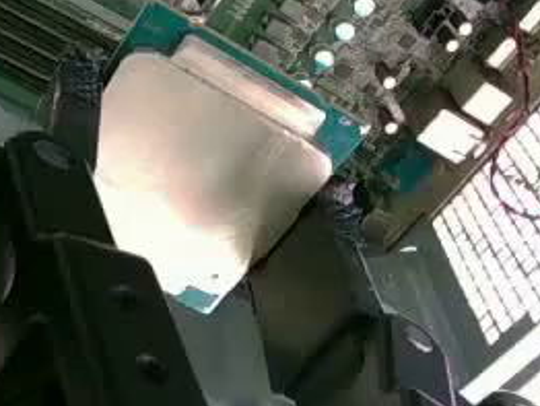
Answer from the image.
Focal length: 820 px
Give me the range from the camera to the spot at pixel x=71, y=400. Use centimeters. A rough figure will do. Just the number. 7
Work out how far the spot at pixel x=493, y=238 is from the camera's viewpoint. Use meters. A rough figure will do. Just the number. 0.32
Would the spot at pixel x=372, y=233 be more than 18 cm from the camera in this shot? Yep.
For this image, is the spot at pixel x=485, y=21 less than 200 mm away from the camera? Nope.
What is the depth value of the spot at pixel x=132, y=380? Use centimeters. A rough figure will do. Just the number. 7
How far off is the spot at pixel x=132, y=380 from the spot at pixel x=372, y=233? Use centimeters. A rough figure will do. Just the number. 31
